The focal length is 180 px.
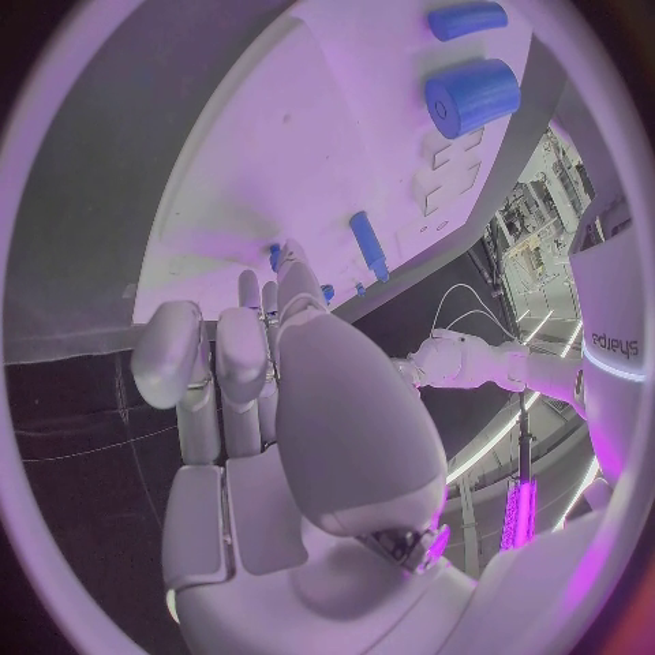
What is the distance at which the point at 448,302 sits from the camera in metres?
0.652

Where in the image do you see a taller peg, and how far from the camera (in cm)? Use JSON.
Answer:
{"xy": [369, 244], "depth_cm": 13.9}

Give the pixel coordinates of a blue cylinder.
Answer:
(471, 97)

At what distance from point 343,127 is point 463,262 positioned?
822 mm

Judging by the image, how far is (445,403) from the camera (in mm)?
886

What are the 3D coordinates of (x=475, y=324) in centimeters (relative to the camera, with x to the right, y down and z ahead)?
(64.6, -0.7, 60.9)

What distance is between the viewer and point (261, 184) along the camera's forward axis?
0.324 ft

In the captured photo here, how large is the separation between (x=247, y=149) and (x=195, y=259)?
8.6 cm

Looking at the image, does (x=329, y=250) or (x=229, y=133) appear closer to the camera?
(x=229, y=133)

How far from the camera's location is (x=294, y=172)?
101mm

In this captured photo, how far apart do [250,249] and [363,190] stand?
0.346 ft

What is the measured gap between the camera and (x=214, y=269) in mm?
146

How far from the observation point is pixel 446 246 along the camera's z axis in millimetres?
404

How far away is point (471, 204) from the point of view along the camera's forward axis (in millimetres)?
225

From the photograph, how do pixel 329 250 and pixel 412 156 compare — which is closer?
pixel 412 156

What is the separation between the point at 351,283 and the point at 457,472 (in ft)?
7.380

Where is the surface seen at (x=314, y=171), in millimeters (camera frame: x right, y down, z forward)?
(-4, -82, 106)

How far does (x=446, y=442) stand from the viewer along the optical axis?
0.874 m

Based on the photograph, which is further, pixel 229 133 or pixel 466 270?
pixel 466 270
